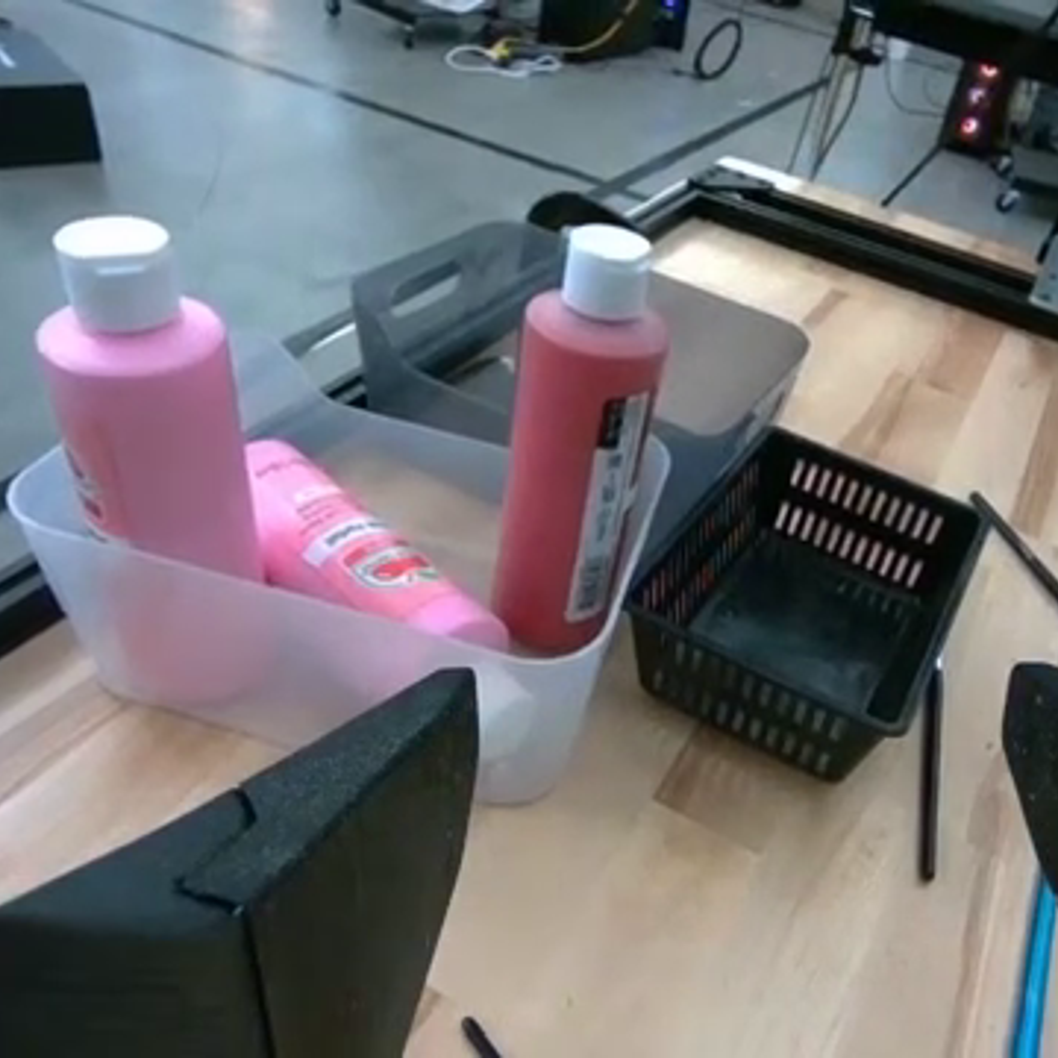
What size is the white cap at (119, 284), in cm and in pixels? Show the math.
True span: about 3.1 cm
Endpoints: (107, 218), (129, 330)
Span in the image = sqrt((129 - 107)^2 + (330 - 218)^2) = 114 px
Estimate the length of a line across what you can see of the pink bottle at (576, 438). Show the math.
True span: about 4.5 cm
Endpoints: (515, 426), (642, 452)
Span in the image = sqrt((642 - 515)^2 + (452 - 426)^2) = 130 px
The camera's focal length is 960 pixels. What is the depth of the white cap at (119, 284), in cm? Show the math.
Depth = focal length * true span / span in the image = 960 * 3.1 / 114 = 26.1 cm
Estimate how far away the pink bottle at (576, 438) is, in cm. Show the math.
Depth = focal length * true span / span in the image = 960 * 4.5 / 130 = 33.2 cm
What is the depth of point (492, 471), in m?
0.416
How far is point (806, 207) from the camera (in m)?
0.825
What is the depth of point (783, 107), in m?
4.389
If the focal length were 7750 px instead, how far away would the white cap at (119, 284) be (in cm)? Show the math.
Depth = focal length * true span / span in the image = 7750 * 3.1 / 114 = 210.7 cm
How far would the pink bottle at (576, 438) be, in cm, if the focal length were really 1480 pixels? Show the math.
Depth = focal length * true span / span in the image = 1480 * 4.5 / 130 = 51.2 cm
